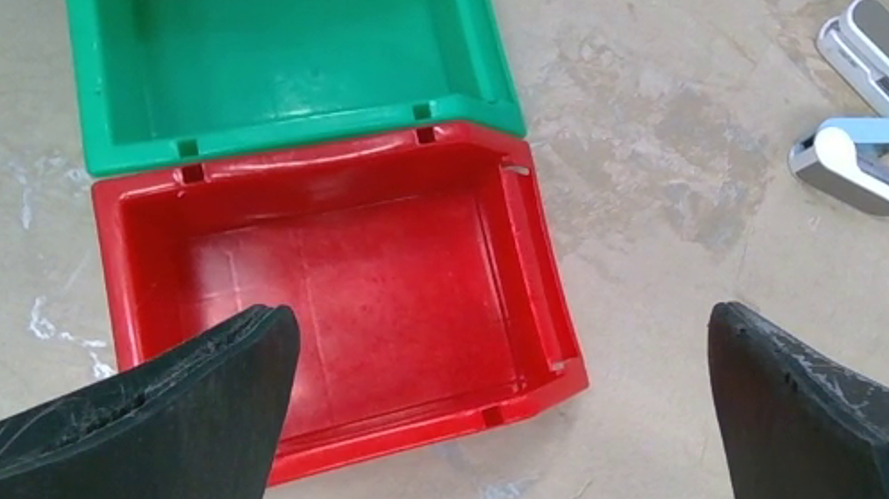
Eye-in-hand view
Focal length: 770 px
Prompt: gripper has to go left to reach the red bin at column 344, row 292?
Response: yep

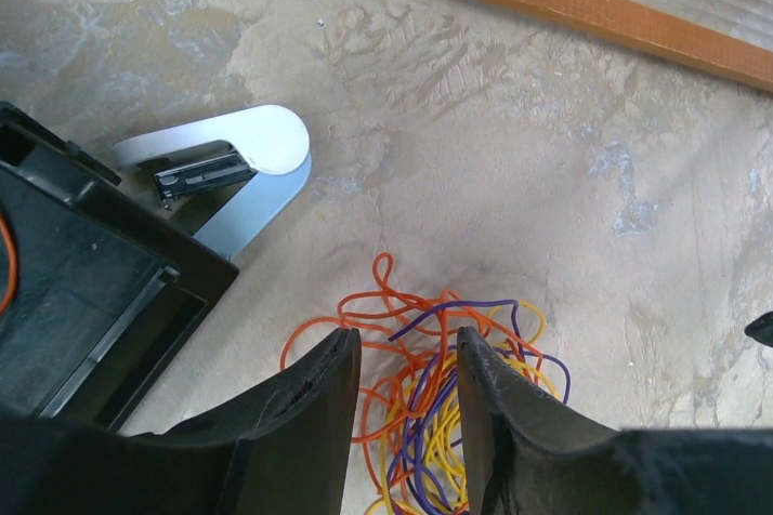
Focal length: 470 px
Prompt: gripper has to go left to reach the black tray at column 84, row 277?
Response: yep

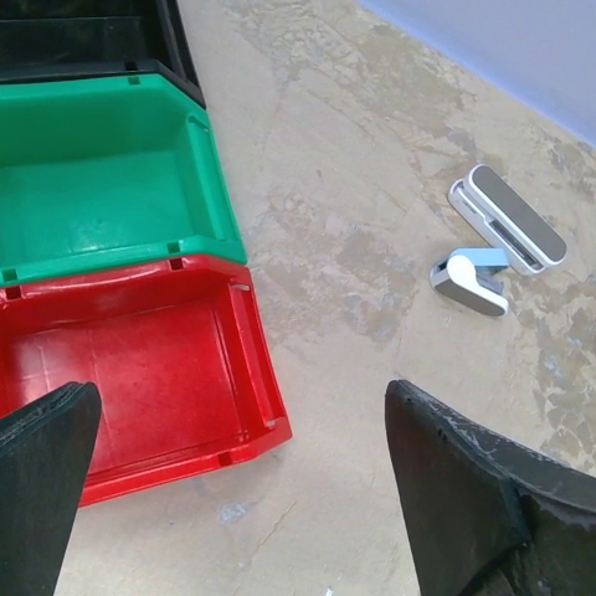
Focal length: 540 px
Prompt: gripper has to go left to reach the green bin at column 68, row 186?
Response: yep

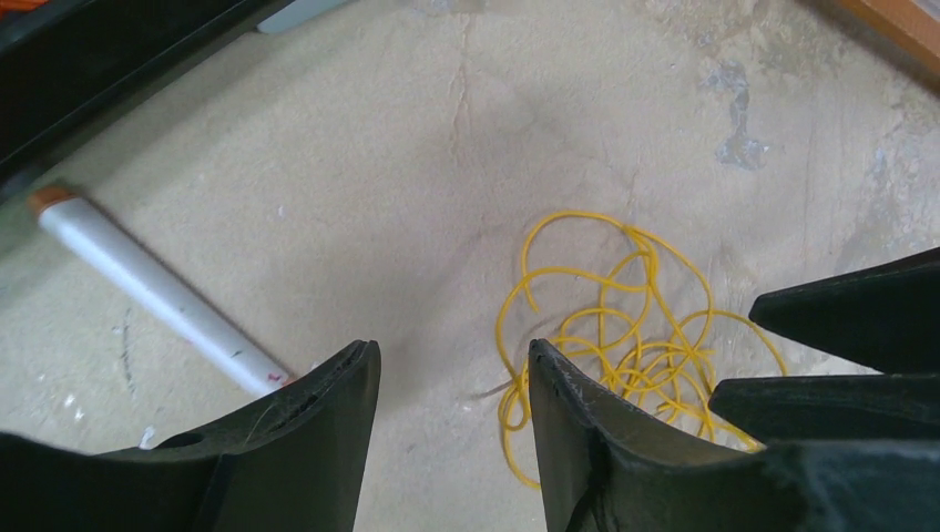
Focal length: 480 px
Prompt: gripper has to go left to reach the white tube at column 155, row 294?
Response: yep

